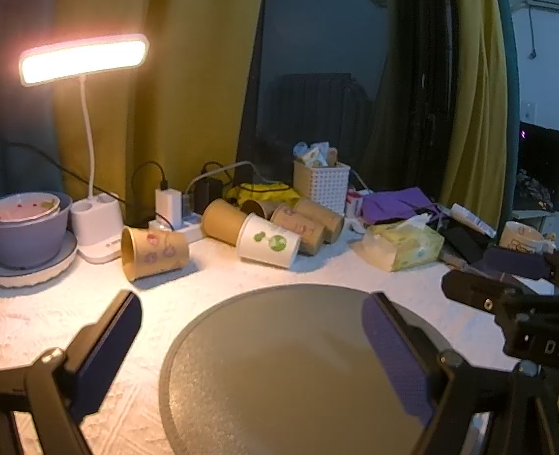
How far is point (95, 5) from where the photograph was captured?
0.302 m

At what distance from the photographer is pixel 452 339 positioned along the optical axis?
32.4cm

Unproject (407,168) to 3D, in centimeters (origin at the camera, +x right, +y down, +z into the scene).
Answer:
(56.4, -25.1, 121.5)

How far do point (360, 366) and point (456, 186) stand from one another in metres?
1.105

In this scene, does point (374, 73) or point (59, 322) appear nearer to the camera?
point (59, 322)

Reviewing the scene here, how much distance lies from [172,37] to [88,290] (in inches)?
16.36

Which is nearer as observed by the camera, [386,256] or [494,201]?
[386,256]

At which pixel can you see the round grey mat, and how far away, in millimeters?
[285,398], 241 millimeters

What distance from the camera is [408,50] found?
1061 millimetres

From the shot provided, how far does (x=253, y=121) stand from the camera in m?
0.646

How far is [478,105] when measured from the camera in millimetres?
974

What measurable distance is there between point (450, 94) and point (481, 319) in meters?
1.083

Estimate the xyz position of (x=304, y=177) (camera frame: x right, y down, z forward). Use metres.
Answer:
(0.054, -0.108, 0.649)

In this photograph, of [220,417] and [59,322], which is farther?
[59,322]

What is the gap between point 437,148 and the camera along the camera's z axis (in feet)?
3.725

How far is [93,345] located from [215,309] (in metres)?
0.287

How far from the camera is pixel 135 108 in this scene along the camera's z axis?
44.8 centimetres

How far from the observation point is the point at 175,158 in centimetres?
50.7
